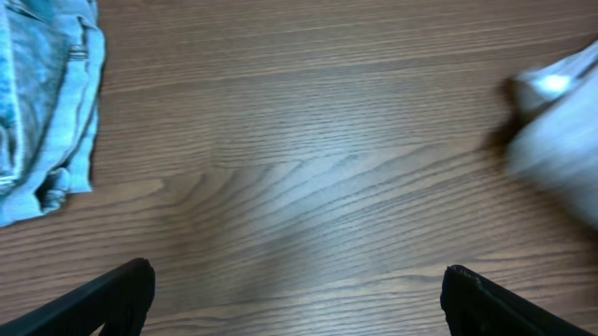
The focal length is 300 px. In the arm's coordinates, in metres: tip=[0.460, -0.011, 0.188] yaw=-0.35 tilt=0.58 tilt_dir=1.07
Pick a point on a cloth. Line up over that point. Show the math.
Cloth: at (50, 33)
Going straight down, the gripper lands at: (278, 228)
Offset right in the image ~ -0.193 m
Offset up in the image ~ 0.161 m
Image right, in the arm's axes = (cos(yaw), sin(yaw)) = (cos(-0.35), sin(-0.35)) = (0.939, -0.343)
Image up, in the arm's axes = (-sin(yaw), cos(yaw)) = (0.343, 0.939)
Move = offset right * image right + offset up * image up = -0.193 * (0.939, -0.343) + 0.161 * (0.343, 0.939) = (-0.126, 0.217) m
New position = tip + move = (0.460, -0.011) + (-0.126, 0.217) = (0.334, 0.206) m
Length of the move = sqrt((-0.126)**2 + 0.217**2) = 0.251 m
Lined up to begin with (within 0.02 m)? 0.251 >= 0.02, so no
